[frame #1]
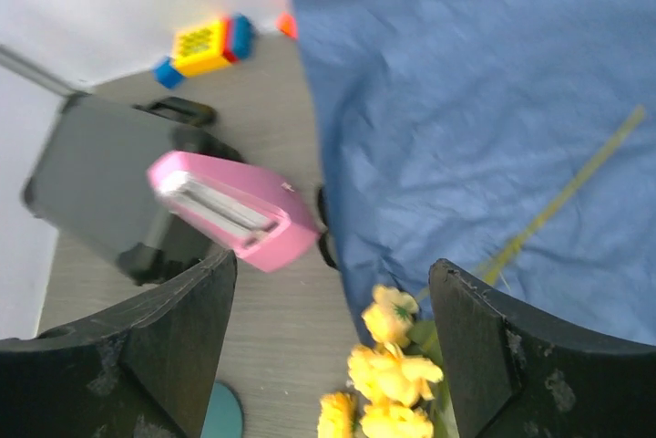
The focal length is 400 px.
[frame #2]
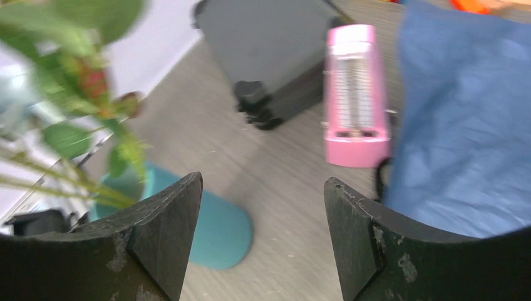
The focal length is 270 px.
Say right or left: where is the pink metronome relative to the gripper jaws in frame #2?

right

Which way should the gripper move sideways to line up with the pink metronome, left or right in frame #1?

left

